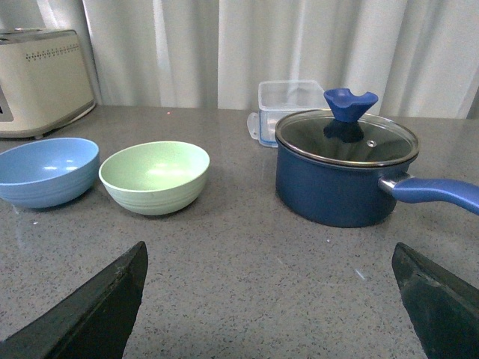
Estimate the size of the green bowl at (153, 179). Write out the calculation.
Real size ≈ 12.4 cm
Opposite edges: (100, 178), (206, 178)
Apparent size = 206 - 100 = 106 px
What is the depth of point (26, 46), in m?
0.526
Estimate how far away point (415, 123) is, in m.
0.662
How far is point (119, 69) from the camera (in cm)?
71.9
